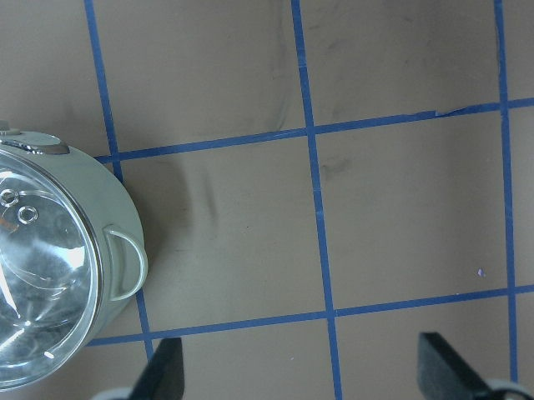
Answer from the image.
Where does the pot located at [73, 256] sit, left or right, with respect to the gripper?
left
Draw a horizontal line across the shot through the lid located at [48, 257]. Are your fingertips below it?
yes
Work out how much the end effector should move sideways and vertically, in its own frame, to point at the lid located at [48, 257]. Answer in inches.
10.5 in to the left; 1.4 in down
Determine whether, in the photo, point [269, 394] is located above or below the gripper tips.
below
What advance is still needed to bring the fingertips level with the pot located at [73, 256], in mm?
286 mm
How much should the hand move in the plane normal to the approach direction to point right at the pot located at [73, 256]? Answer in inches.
9.5 in to the left; 1.3 in down
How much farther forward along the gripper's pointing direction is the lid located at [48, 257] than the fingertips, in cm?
28.3 cm
